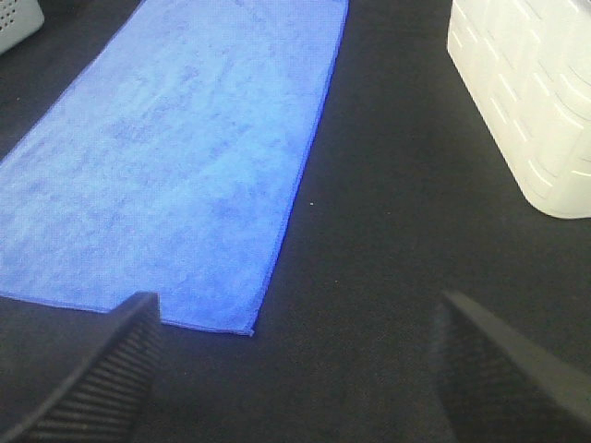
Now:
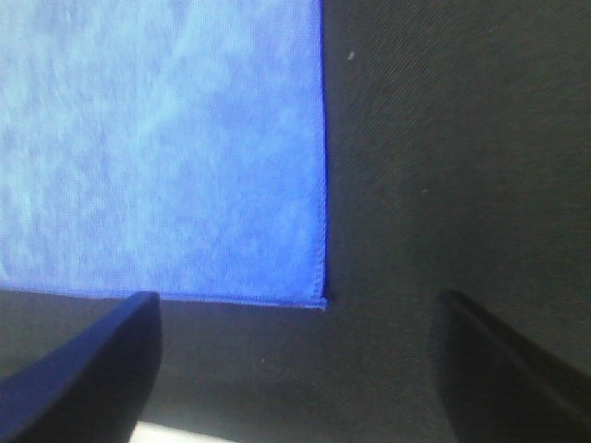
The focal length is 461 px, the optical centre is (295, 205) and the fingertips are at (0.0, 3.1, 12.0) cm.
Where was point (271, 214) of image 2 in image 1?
[231, 273]
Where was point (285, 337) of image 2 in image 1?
[208, 359]
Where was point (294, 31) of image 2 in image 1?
[282, 183]
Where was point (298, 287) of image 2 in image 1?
[234, 322]
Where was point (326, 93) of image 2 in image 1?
[291, 217]
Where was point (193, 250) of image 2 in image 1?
[159, 286]
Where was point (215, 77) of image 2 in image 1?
[224, 190]
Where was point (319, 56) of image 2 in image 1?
[293, 198]
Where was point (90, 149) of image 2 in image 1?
[106, 207]
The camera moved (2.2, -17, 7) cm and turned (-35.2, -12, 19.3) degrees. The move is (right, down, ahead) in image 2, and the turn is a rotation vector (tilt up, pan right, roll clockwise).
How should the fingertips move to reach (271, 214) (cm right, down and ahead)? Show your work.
Match in image 1: (231, 273)
Lens distortion: small
Without the rotation = (231, 273) rotated by (35.2, 12, -19.3) degrees = (304, -20)
Shift in y = -20 - 214 = -234 px
Pixels from centre = -20 - 205 = -225 px
Depth = (focal length × move down - pixels from centre × move ahead) / shift = (461 × (-17) - (-225) × 7) / (-234) = (-7837 - (-1575)) / (-234) = -6262 / (-234) = 26.8 cm
Right of the camera = (x - centre x) × depth / focal length = (271 - 295) × 26.8 / 461 = -1.4 cm
Down from the camera = (y - centre y) × depth / focal length = (214 - 205) × 26.8 / 461 = 0.5 cm
From the fingertips = (right, down, depth) - fingertips = (-1.4, 0.5, 26.8) - (0.0, 3.1, 12.0) = (-1.4, -2.6, 14.8) cm
Between the fingers? no
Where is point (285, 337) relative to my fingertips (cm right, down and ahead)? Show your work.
Match in image 1: (208, 359)
Lens distortion: small
Without the rotation = (208, 359) rotated by (35.2, 12, -19.3) degrees = (313, 74)
Shift in y = 74 - 337 = -263 px
Pixels from centre = 74 - 205 = -131 px
Depth = (focal length × move down - pixels from centre × move ahead) / shift = (461 × (-17) - (-131) × 7) / (-263) = (-7837 - (-917)) / (-263) = -6920 / (-263) = 26.3 cm
Right of the camera = (x - centre x) × depth / focal length = (285 - 295) × 26.3 / 461 = -0.6 cm
Down from the camera = (y - centre y) × depth / focal length = (337 - 205) × 26.3 / 461 = 7.5 cm
From the fingertips = (right, down, depth) - fingertips = (-0.6, 7.5, 26.3) - (0.0, 3.1, 12.0) = (-0.6, 4.4, 14.3) cm
Between the fingers? no
